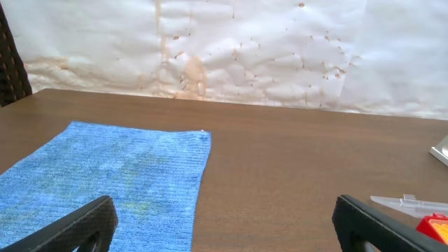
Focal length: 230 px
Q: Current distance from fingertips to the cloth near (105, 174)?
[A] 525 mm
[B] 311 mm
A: B
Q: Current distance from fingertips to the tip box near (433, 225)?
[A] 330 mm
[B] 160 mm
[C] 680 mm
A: A
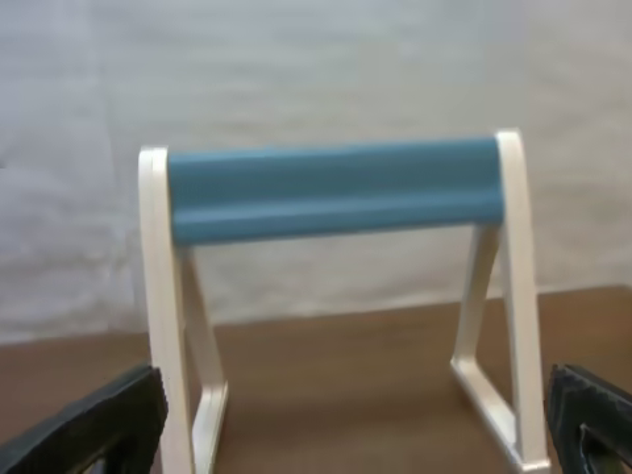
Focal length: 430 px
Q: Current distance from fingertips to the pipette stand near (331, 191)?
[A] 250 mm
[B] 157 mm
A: A
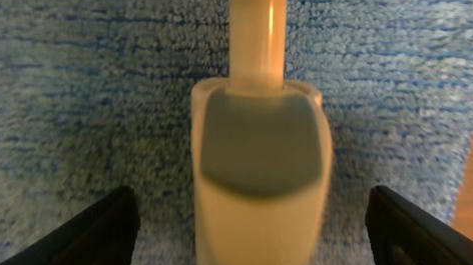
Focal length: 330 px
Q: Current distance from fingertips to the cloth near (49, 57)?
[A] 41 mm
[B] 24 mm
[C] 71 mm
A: C
